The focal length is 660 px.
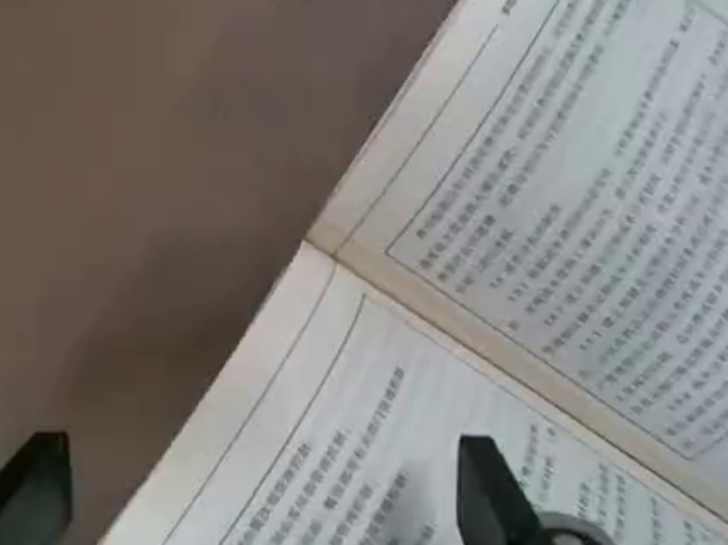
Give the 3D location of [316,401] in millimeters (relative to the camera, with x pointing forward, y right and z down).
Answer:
(175, -13, 34)

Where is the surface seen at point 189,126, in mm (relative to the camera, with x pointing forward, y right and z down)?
(208, -57, -48)

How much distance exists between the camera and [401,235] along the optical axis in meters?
0.199

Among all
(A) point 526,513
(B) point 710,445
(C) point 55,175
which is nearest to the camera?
(A) point 526,513

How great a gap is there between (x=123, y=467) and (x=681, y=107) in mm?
206

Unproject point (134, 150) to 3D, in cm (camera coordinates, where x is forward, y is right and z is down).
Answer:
(20.3, -7.3, -3.9)

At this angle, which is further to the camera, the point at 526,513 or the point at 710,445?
the point at 710,445

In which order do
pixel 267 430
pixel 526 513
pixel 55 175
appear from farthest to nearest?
pixel 55 175 → pixel 267 430 → pixel 526 513

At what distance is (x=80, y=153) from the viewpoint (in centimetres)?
19.9

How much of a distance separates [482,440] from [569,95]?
11.6 cm

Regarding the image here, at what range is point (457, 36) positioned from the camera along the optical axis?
201mm

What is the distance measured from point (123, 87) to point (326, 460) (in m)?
0.132

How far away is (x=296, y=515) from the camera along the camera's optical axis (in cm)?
17.0

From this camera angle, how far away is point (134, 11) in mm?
207

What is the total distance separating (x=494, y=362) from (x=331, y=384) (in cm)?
5.8

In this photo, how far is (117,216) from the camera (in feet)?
0.659

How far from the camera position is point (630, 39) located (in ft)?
0.698

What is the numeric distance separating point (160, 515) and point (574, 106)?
0.166 meters

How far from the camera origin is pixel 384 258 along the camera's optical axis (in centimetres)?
20.1

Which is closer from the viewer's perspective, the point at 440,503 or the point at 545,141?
the point at 440,503

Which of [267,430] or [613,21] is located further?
[613,21]

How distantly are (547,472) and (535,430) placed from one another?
0.012 meters

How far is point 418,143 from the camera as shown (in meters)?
0.194
